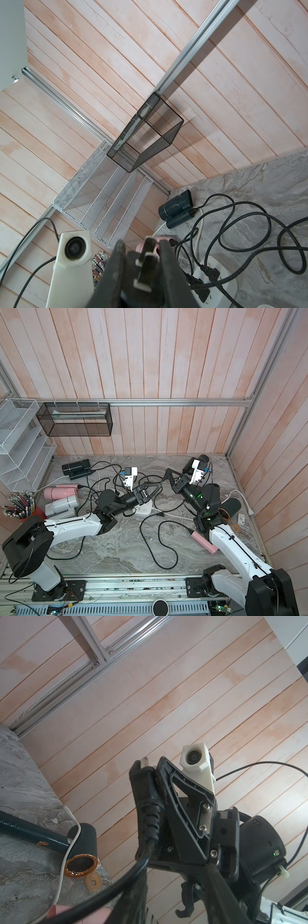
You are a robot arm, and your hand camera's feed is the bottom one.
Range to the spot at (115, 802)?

63.1 cm.

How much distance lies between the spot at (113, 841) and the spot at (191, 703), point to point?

53.4 cm.

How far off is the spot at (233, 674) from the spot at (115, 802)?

59.9 cm.

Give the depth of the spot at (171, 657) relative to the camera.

61.4 cm.

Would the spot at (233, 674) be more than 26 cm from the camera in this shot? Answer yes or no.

Yes.

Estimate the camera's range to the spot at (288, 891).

54.1 cm.

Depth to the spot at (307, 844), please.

53.8 cm.

